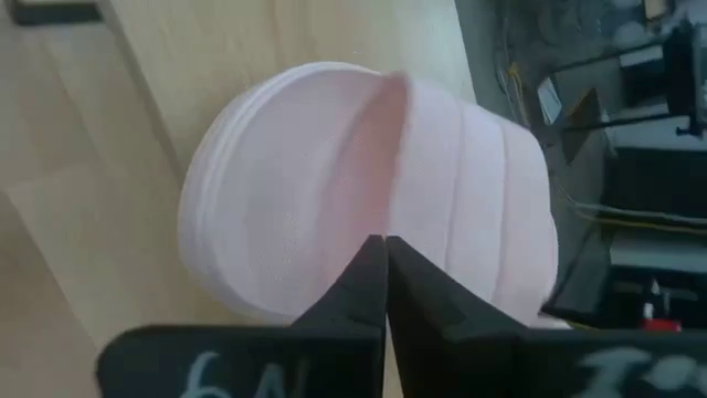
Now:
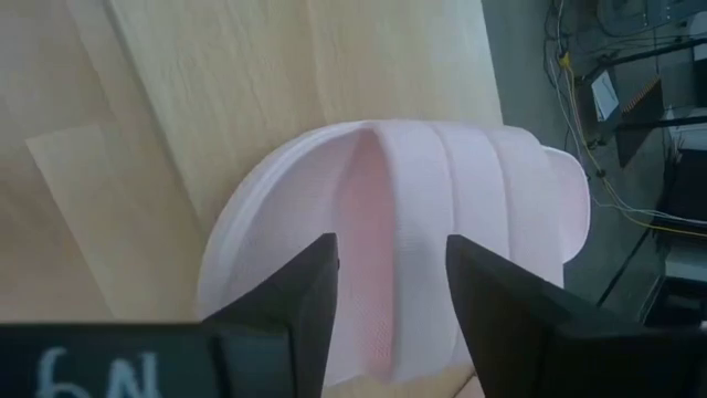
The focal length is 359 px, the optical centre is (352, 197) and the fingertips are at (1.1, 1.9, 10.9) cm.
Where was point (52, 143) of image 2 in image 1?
[35, 188]
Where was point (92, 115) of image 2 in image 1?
[75, 156]
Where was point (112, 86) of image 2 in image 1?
[95, 124]
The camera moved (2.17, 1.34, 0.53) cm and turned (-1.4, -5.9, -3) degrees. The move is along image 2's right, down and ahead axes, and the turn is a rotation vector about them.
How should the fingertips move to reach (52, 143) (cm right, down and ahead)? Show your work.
Match in image 1: (35, 188)
Lens distortion: small
With the camera's turn undone = (35, 188) rotated by (1.4, 5.9, 3) degrees = (96, 166)
Shift in x = 96 - 52 = 44 px
Pixels from centre = 96 - 352 = -256 px
Depth = (focal length · move right - pixels from centre · move ahead) / shift = (359 · 2.17 - (-256) · 0.53) / 44 = (779.03 - (-135.68)) / 44 = 914.71 / 44 = 20.8 cm
Right of the camera ≈ -17.6 cm
Down from the camera ≈ -3.2 cm
From the fingertips = (right, down, depth) - fingertips = (-17.6, -3.2, 20.8) - (1.1, 1.9, 10.9) = (-18.7, -5.1, 9.9) cm
Between the fingers? no
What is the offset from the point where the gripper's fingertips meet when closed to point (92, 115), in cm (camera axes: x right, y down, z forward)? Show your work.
Match in image 1: (75, 156)
Lens distortion: small
With the camera's turn undone = (75, 156) rotated by (1.4, 5.9, 3) degrees = (132, 138)
Shift in x = 132 - 92 = 40 px
Pixels from centre = 132 - 352 = -220 px
Depth = (focal length · move right - pixels from centre · move ahead) / shift = (359 · 2.17 - (-220) · 0.53) / 40 = (779.03 - (-116.6)) / 40 = 895.63 / 40 = 22.4 cm
Right of the camera ≈ -16.4 cm
Down from the camera ≈ -5.1 cm
From the fingertips = (right, down, depth) - fingertips = (-16.4, -5.1, 22.4) - (1.1, 1.9, 10.9) = (-17.5, -7.0, 11.5) cm
Between the fingers? no
